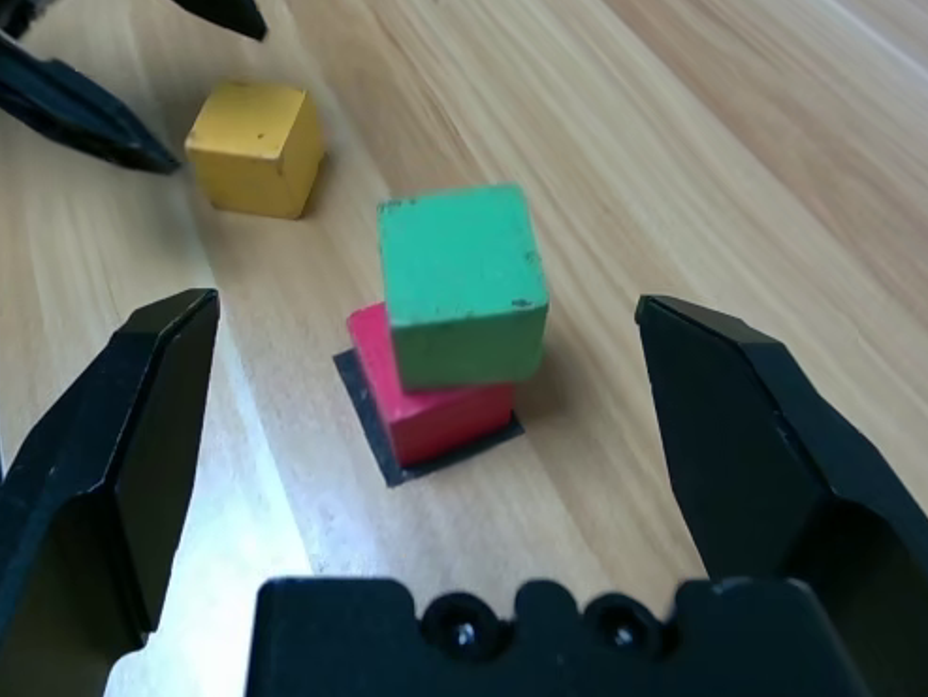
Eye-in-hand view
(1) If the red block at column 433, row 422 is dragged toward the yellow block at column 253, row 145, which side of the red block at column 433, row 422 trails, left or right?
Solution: Right.
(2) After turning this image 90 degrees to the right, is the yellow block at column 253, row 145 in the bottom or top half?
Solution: Top.
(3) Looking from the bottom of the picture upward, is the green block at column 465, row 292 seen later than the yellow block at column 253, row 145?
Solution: No.
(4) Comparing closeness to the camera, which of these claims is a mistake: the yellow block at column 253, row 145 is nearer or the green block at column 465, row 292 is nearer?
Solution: The yellow block is nearer.
